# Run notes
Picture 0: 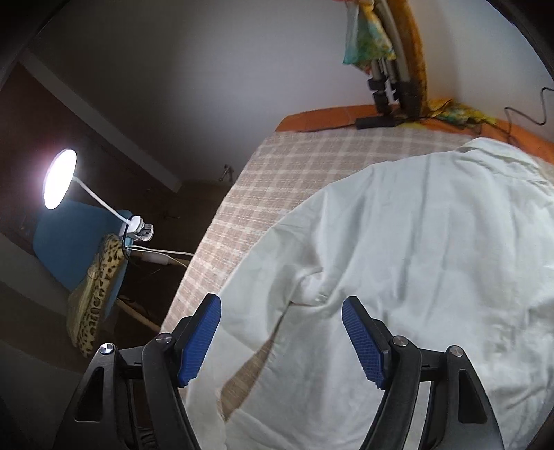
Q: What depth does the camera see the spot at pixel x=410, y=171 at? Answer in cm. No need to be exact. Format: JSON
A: {"answer_cm": 21}
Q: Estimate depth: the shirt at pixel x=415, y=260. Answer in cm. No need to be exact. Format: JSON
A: {"answer_cm": 17}
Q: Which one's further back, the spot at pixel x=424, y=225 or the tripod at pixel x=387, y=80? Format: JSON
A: {"answer": "tripod at pixel x=387, y=80"}
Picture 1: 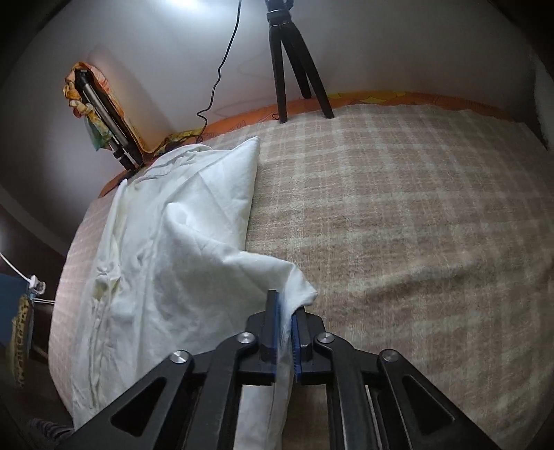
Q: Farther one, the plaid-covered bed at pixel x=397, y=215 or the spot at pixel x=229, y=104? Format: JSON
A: {"answer": "spot at pixel x=229, y=104"}
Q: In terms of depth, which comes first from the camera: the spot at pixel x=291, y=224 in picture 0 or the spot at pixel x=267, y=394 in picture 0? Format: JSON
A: {"answer": "spot at pixel x=267, y=394 in picture 0"}
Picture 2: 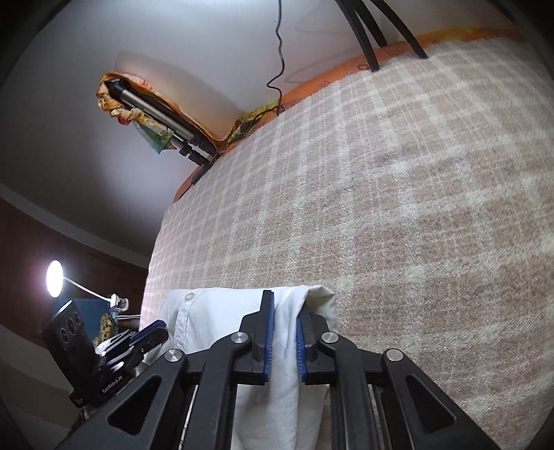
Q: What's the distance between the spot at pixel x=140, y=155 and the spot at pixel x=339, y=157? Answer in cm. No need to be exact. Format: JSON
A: {"answer_cm": 56}
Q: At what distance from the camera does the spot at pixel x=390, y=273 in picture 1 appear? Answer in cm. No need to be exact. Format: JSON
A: {"answer_cm": 14}
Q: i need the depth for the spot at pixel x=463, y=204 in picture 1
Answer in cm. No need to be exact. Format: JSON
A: {"answer_cm": 14}
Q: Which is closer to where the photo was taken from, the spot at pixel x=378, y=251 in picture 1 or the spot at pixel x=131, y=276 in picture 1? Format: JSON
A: {"answer": "spot at pixel x=378, y=251 in picture 1"}
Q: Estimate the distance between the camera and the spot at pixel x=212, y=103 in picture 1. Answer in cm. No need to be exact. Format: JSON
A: {"answer_cm": 34}
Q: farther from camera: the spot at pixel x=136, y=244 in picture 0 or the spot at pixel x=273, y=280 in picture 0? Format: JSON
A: {"answer": "spot at pixel x=136, y=244 in picture 0"}
